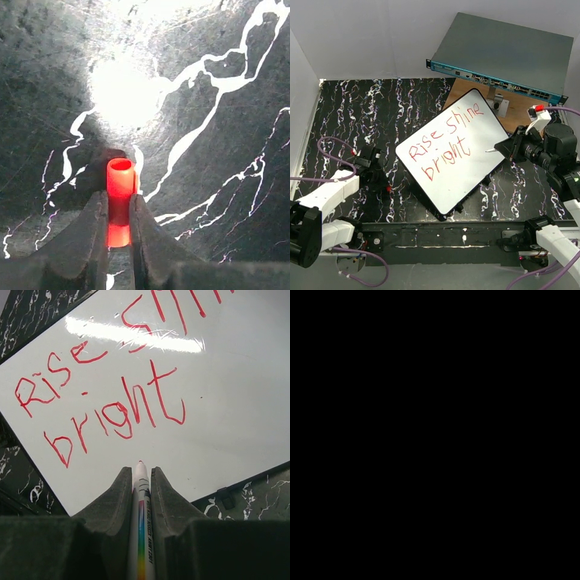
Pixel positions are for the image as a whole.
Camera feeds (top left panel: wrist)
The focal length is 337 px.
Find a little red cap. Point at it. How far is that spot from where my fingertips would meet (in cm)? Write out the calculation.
Where the fingertips would meet: pixel (118, 200), depth: about 14.9 cm
Little red cap: pixel (120, 180), depth: about 13.4 cm
Ahead = object depth - fingertip depth = 13.4 - 14.9 = -1.5 cm
Right of the fingertips: about 0.1 cm
Down from the fingertips: about -0.9 cm
Distance = sqrt(ahead^2 + right^2 + down^2) = sqrt((-1.5)^2 + 0.1^2 + (-0.9)^2) = 1.8 cm
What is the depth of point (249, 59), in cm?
13.3
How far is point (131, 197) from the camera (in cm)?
13.5
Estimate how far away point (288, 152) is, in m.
0.17
